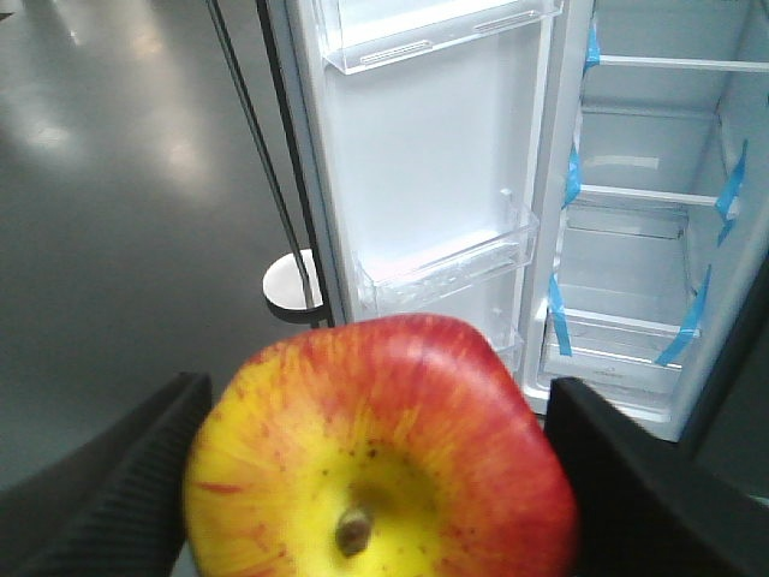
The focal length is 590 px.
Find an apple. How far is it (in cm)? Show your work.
Pixel: (373, 447)
Edges: (192, 445), (548, 445)
Size in pixels = 548 - 192 = 356 px
True size ≈ 5.6 cm
Depth = focal length * true size / size in pixels = 590 * 5.6 / 356 = 9.3 cm
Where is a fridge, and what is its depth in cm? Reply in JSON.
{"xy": [537, 171], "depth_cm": 90.3}
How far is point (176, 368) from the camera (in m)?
1.69
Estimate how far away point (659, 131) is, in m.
1.37
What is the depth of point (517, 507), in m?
0.09
